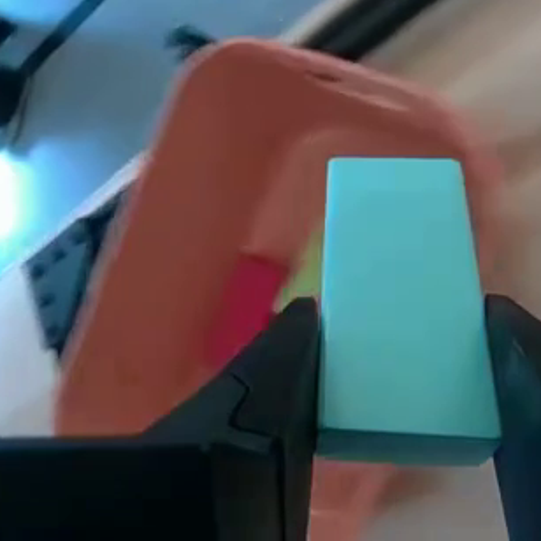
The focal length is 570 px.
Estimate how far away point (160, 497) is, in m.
0.035
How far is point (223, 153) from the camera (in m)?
0.264
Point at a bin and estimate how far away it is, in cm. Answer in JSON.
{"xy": [218, 208], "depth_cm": 27.9}
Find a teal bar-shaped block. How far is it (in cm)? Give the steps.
Location: (396, 295)
Edges: (320, 311), (483, 311)
Apparent size = 483 − 320 = 163 px
True size ≈ 2.8 cm
Distance = focal length × true size ÷ apparent size = 570 × 2.8 ÷ 163 = 9.8 cm
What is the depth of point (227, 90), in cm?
24.4
